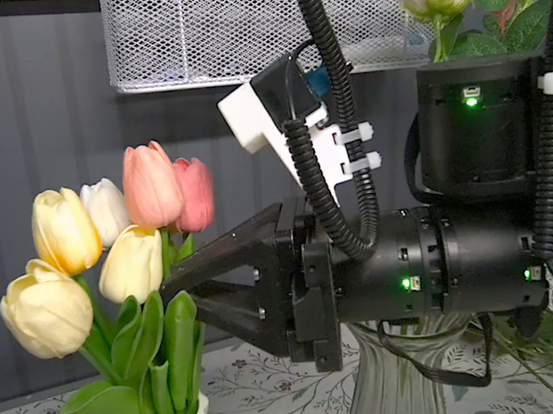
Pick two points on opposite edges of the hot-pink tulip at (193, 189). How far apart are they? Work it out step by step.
True size ≈ 4.0 cm
Opposite edges: (192, 159), (195, 232)
Size in pixels = √((195 − 192)² + (232 − 159)²) = 73 px
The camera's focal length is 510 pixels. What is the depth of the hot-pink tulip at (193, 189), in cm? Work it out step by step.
Distance from the camera = focal length × true size / size in pixels = 510 × 4.0 / 73 = 27.9 cm
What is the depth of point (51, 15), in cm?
55.1
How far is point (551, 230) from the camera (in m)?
0.23
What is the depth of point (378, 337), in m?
0.34
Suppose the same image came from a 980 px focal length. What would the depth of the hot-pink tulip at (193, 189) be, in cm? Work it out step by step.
Distance from the camera = focal length × true size / size in pixels = 980 × 4.0 / 73 = 53.7 cm
